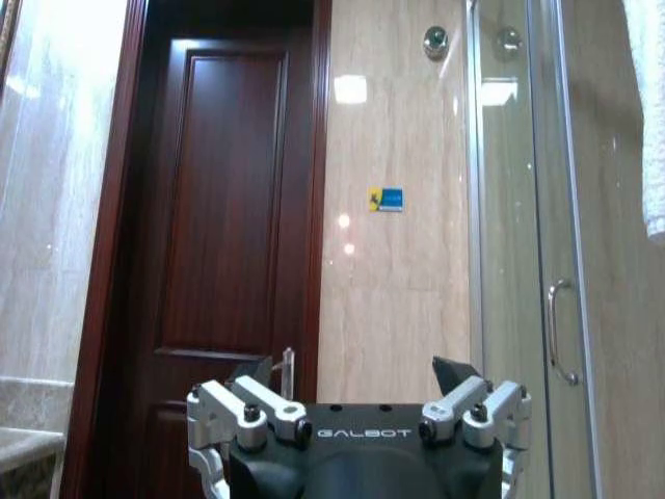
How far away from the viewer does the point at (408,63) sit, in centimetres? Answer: 118.3
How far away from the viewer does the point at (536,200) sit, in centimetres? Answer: 87.8
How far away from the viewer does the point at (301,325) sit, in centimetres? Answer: 107.4
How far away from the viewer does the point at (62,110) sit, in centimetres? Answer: 126.9
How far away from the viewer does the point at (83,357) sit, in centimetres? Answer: 110.1
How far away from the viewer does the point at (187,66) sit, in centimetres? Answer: 138.7
